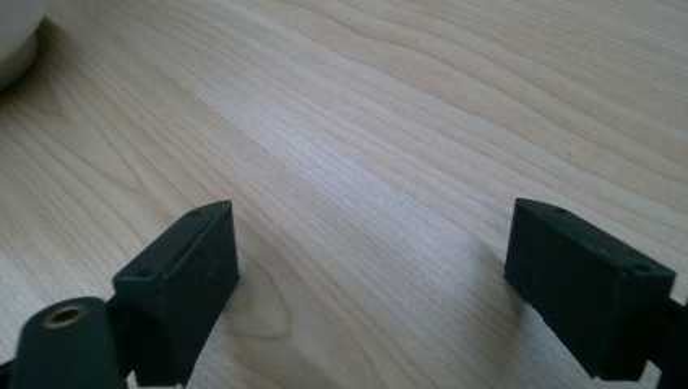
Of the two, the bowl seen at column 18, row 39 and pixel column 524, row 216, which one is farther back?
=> bowl seen at column 18, row 39
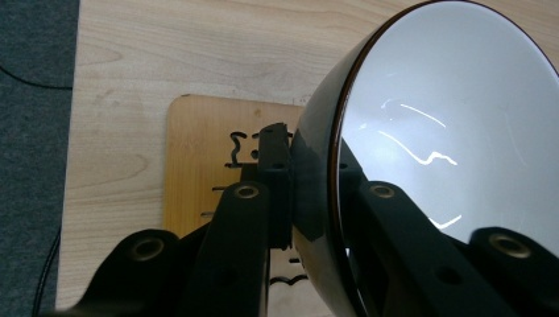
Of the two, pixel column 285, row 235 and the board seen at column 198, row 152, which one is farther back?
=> board seen at column 198, row 152
